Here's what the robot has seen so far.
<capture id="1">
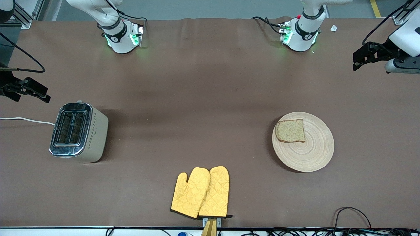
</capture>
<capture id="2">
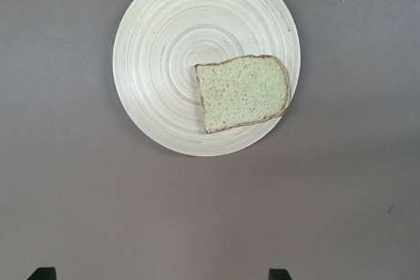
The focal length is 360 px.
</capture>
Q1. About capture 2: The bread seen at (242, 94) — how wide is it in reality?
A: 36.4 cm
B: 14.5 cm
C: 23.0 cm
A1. B

